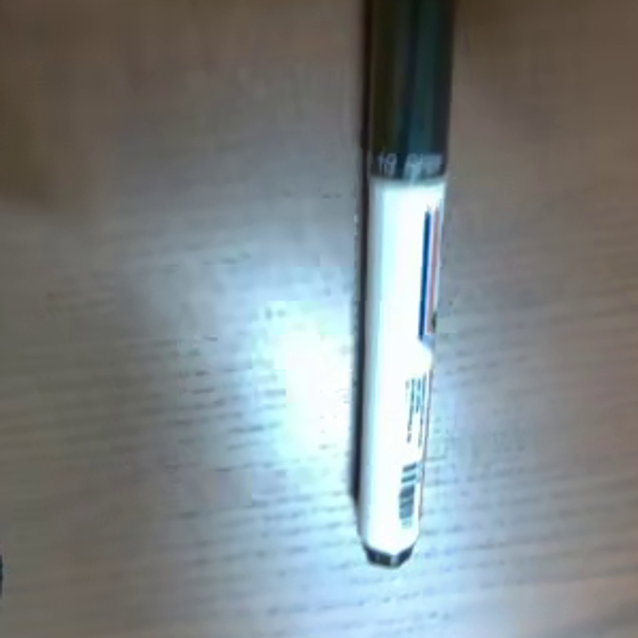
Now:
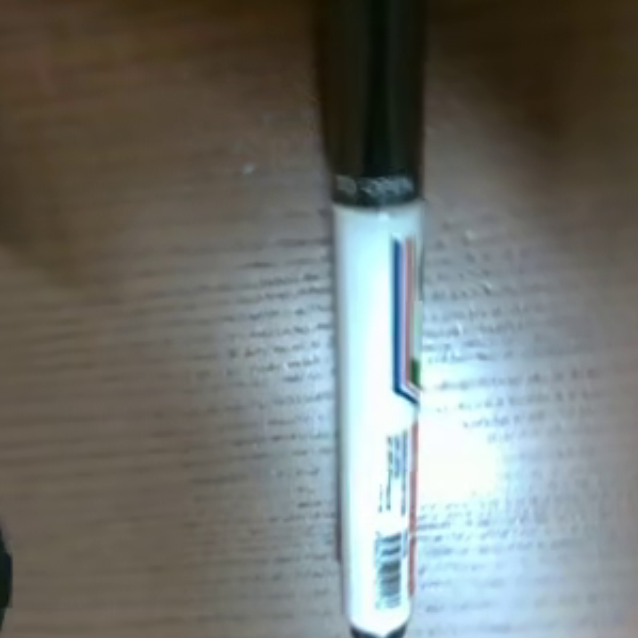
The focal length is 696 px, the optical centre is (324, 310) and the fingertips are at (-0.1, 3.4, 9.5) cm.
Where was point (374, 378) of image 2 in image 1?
[399, 329]
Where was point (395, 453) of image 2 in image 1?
[416, 392]
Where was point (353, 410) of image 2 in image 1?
[377, 356]
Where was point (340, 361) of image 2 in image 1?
[366, 314]
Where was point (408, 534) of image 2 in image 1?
[421, 463]
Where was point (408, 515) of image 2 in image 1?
[422, 446]
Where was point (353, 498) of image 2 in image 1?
[375, 434]
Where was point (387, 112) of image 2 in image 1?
[420, 102]
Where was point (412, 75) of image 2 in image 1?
[441, 75]
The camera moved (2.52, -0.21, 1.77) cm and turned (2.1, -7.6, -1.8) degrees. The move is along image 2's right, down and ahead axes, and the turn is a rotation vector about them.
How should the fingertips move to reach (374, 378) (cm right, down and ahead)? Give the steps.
Same point in image 1: (399, 329)
Lens distortion: small
Corrected for the turn = (399, 329) rotated by (-2.1, 7.6, 1.8) degrees = (493, 359)
Disparity in x = 493 - 374 = 119 px
Pixels from centre = 493 - 324 = 169 px
Depth = (focal length * move right - pixels from centre * move ahead) / disparity = (696 * 2.52 - 169 * 1.77) / 119 = (1753.92 - 299.13) / 119 = 1454.79 / 119 = 12.2 cm
Right of the camera = (x - centre x) * depth / focal length = (374 - 324) * 12.2 / 696 = 0.9 cm
Down from the camera = (y - centre y) * depth / focal length = (378 - 310) * 12.2 / 696 = 1.2 cm
Offset = (right, down, depth) - fingertips = (0.9, 1.2, 12.2) - (-0.1, 3.4, 9.5) = (1.0, -2.2, 2.7) cm
Between the fingers? no
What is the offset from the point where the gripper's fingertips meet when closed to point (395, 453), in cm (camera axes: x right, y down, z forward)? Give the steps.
Same point in image 1: (416, 392)
Lens distortion: small
Corrected for the turn = (416, 392) rotated by (-2.1, 7.6, 1.8) degrees = (510, 425)
Disparity in x = 510 - 395 = 115 px
Pixels from centre = 510 - 324 = 186 px
Depth = (focal length * move right - pixels from centre * move ahead) / disparity = (696 * 2.52 - 186 * 1.77) / 115 = (1753.92 - 329.22) / 115 = 1424.7 / 115 = 12.4 cm
Right of the camera = (x - centre x) * depth / focal length = (395 - 324) * 12.4 / 696 = 1.3 cm
Down from the camera = (y - centre y) * depth / focal length = (453 - 310) * 12.4 / 696 = 2.5 cm
Offset = (right, down, depth) - fingertips = (1.3, 2.5, 12.4) - (-0.1, 3.4, 9.5) = (1.4, -0.9, 2.9) cm
Between the fingers? no
